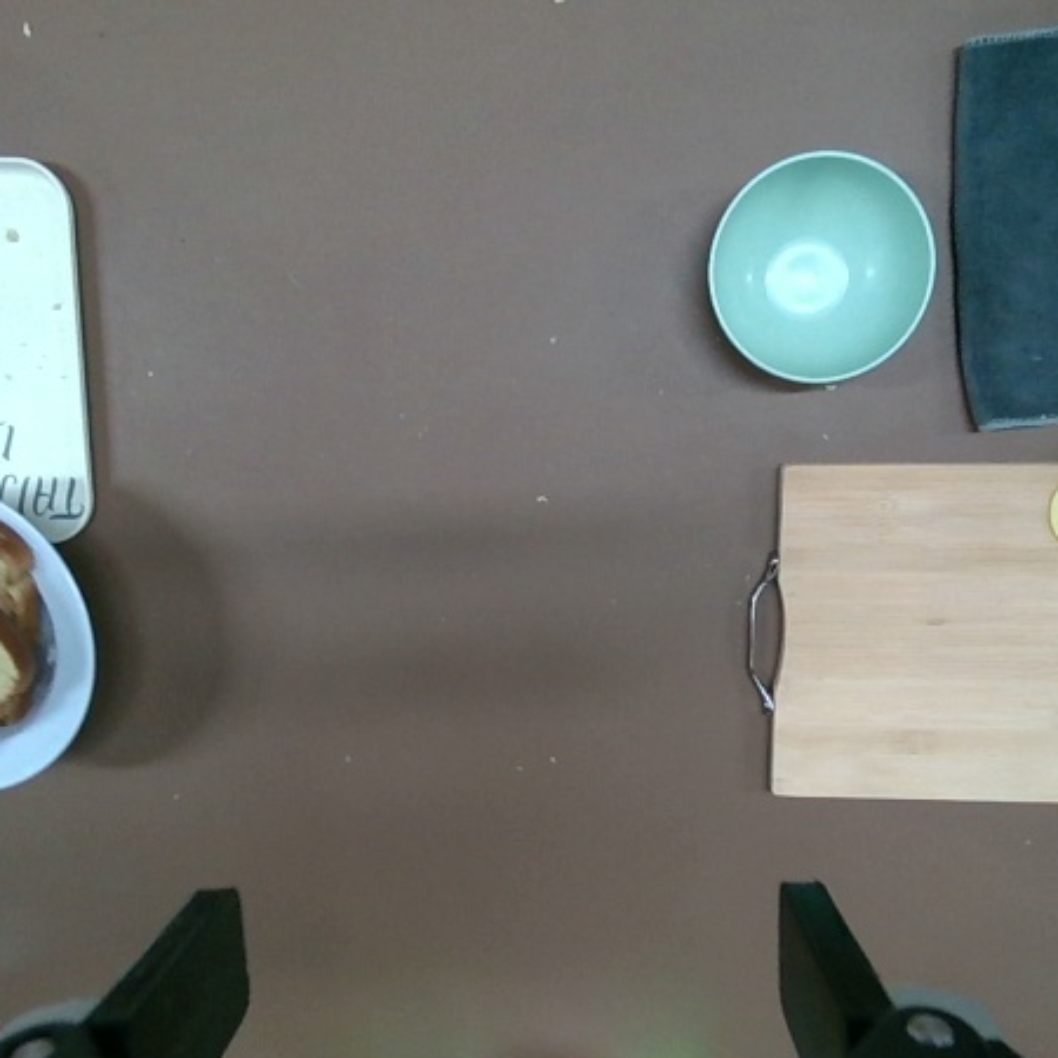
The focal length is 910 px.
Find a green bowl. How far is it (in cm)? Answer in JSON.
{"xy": [821, 252], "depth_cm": 58.1}
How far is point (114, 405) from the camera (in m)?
0.65
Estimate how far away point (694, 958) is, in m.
0.69
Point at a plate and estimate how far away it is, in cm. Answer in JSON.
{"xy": [12, 753], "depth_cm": 67.3}
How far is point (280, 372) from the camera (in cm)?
63.4
